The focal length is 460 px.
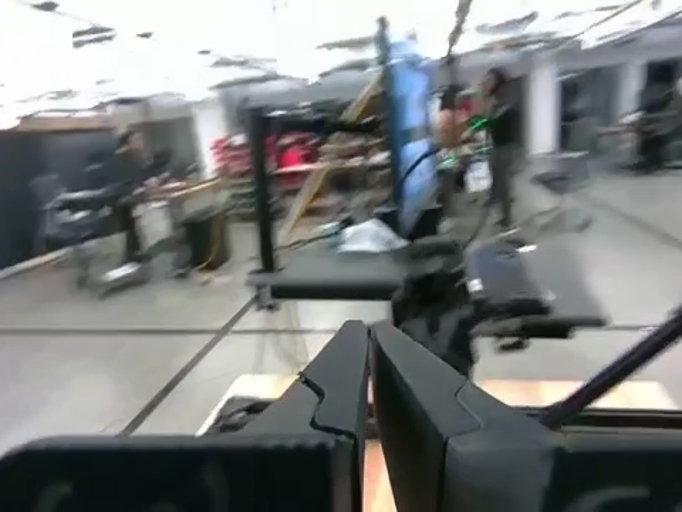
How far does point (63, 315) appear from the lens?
12.884 ft

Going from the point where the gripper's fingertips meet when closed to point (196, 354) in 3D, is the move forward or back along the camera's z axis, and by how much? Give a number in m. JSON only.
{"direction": "forward", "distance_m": 2.890}

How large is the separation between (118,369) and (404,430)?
128.30 inches

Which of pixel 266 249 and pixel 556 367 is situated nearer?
pixel 266 249

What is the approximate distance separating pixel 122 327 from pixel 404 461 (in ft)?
12.766

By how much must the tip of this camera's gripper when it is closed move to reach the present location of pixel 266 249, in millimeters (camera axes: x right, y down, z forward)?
(-182, -35, 962)

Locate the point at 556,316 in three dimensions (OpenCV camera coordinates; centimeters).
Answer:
(45.5, 12.8, 98.3)

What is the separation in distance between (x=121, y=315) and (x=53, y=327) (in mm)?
535

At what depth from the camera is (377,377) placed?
92mm

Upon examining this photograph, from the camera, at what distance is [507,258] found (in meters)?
1.324

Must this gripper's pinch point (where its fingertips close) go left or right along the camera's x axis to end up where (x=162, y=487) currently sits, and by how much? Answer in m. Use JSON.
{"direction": "left", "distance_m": 0.021}

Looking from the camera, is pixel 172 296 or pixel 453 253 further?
pixel 172 296

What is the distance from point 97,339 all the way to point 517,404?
11.144 feet

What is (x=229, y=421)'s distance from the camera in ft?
2.527

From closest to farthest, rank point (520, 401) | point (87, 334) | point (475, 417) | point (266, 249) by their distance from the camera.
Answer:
point (475, 417)
point (520, 401)
point (266, 249)
point (87, 334)

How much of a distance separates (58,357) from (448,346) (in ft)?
11.361

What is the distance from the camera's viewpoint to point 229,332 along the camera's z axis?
3.300 m

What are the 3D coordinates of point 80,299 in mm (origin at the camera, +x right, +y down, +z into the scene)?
(-2508, 417, 4310)

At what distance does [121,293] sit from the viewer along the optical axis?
4.334 metres

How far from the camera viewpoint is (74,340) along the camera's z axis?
3.419 metres

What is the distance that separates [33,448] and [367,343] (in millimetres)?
65

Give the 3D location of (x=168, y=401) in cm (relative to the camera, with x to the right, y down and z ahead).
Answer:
(-95.1, 80.1, 248.3)

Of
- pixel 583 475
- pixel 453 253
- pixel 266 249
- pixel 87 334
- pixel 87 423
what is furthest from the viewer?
pixel 87 334

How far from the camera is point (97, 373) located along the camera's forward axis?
2892mm

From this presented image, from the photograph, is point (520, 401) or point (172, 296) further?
point (172, 296)

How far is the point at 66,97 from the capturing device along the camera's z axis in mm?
4780

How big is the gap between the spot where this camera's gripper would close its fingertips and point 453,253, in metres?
0.466
